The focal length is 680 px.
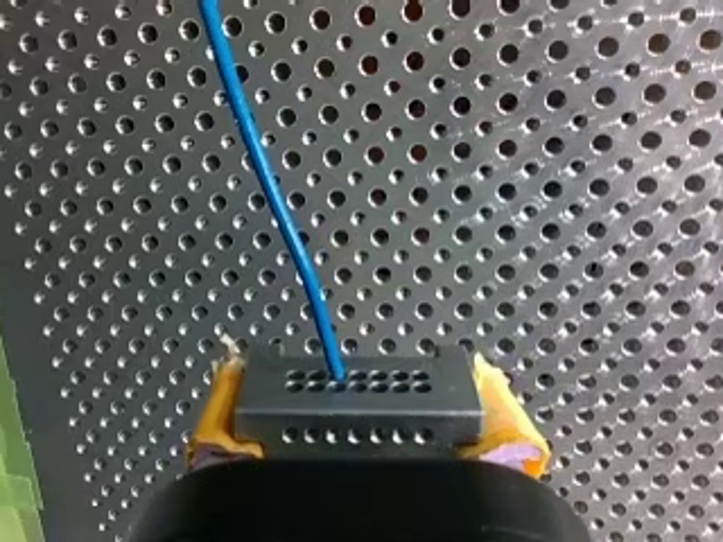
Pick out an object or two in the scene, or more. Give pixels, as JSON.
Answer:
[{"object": "blue cable", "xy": [279, 213]}, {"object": "dark connector", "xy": [358, 391]}]

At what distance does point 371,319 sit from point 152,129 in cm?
14.3

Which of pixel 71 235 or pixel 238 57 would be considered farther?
pixel 71 235

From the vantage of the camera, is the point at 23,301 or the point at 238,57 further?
the point at 23,301

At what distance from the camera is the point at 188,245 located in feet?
1.155

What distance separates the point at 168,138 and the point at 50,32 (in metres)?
0.070

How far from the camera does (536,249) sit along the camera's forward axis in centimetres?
32.6

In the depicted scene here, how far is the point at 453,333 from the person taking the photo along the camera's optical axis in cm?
34.8

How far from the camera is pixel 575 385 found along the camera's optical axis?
34.9 cm

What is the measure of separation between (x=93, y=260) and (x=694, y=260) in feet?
0.979

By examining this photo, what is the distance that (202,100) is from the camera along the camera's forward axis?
0.320 m

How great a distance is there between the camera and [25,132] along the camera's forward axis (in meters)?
0.338

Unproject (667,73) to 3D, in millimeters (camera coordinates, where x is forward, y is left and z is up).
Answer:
(291, -128, 83)

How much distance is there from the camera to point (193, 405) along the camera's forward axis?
0.386 m

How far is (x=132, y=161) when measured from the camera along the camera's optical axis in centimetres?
33.9

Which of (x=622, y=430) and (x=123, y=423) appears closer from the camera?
(x=622, y=430)

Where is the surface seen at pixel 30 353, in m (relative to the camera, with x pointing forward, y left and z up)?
(0.388, 0.190, -0.047)

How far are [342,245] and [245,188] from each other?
55 mm
